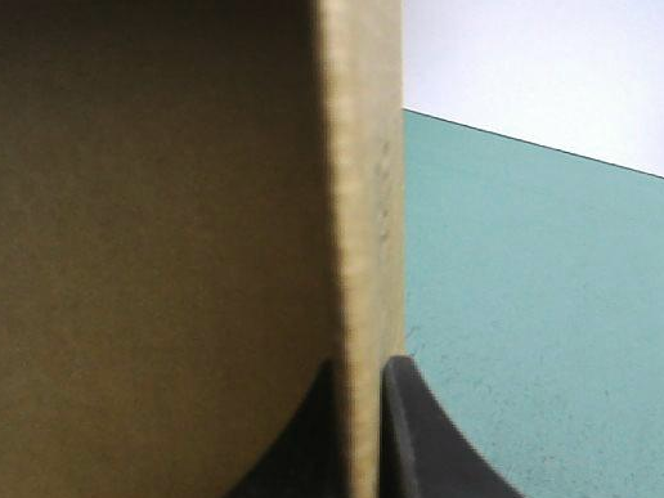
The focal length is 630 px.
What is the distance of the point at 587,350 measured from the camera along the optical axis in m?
0.479

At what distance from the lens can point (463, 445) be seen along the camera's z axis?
3.43 inches

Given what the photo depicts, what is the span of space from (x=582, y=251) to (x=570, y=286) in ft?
0.121

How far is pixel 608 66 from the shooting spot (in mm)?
628

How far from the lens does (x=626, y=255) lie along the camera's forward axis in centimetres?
52.3

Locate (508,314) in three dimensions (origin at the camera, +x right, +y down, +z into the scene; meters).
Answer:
(0.138, 0.051, 0.493)

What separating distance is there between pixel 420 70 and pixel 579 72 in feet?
0.524

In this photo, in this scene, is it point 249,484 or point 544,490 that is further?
point 544,490

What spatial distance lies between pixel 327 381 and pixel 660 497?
417 millimetres

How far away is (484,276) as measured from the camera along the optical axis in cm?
50.9

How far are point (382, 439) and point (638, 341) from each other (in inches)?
17.70

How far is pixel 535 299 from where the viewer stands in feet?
1.639

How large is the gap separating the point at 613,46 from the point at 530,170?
19.0 centimetres

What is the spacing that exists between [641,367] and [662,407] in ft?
0.101

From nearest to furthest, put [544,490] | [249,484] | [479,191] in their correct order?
1. [249,484]
2. [544,490]
3. [479,191]

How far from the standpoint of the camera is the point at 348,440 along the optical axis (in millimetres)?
88

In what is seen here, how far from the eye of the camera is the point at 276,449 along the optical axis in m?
0.087

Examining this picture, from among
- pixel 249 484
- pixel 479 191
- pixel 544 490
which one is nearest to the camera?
pixel 249 484

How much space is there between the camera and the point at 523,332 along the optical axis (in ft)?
1.592

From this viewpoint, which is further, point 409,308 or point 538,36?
point 538,36

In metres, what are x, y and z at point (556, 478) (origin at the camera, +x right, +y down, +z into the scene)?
(0.153, 0.156, 0.433)

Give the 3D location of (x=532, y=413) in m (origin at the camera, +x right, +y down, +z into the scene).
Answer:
(0.143, 0.118, 0.454)

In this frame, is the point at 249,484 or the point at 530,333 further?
the point at 530,333
